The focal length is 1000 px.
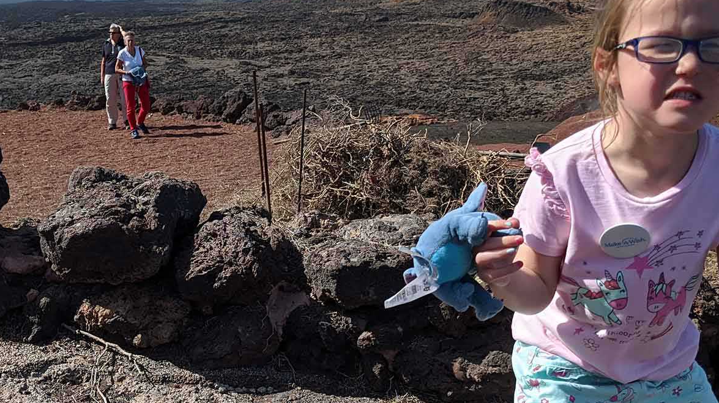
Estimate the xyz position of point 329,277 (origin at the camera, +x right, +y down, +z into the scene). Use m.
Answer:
(-0.11, 0.27, 3.56)

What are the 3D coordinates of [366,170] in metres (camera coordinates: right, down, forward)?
(0.03, -0.16, 5.16)

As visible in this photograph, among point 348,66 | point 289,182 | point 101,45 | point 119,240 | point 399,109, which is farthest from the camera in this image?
point 101,45

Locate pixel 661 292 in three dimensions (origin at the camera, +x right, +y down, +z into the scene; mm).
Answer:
(595, 184, 2049)

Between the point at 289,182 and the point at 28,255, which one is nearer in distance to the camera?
the point at 28,255

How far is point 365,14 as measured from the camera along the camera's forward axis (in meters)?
42.7

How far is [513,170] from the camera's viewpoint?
548 centimetres

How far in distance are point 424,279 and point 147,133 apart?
30.2ft

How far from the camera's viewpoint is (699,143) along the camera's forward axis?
2101mm

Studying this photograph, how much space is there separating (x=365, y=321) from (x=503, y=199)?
67.9 inches

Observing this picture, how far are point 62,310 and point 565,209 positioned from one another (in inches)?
95.0

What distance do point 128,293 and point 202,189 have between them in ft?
11.8

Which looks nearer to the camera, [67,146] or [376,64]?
[67,146]

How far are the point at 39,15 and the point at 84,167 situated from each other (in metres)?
56.0

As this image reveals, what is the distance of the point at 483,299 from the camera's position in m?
2.00

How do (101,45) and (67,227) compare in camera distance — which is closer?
(67,227)

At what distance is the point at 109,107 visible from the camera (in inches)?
426

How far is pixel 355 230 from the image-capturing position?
389cm

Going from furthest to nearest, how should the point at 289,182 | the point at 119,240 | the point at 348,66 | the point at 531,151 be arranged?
the point at 348,66
the point at 289,182
the point at 119,240
the point at 531,151

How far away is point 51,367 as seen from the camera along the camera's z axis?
11.8 ft

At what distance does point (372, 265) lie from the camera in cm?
353

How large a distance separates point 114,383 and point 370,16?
37987 millimetres

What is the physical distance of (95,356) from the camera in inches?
144
